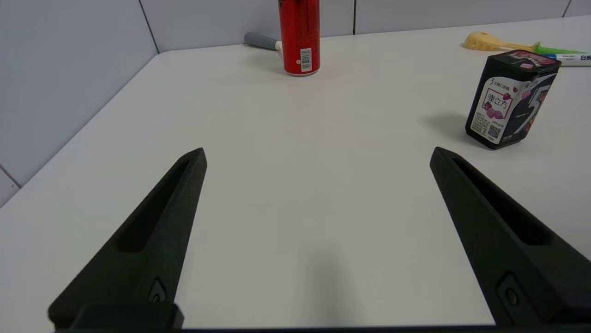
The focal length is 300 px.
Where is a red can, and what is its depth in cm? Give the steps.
Location: (296, 64)
Endpoints: (281, 38), (319, 37)
Apparent size = sqrt((319 - 281)^2 + (38 - 37)^2) = 38 px
Actual size: about 5.5 cm
Distance = focal length * actual size / apparent size = 300 * 5.5 / 38 = 43.4 cm
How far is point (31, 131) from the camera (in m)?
0.324
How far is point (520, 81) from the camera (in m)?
0.246
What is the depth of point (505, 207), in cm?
8.7
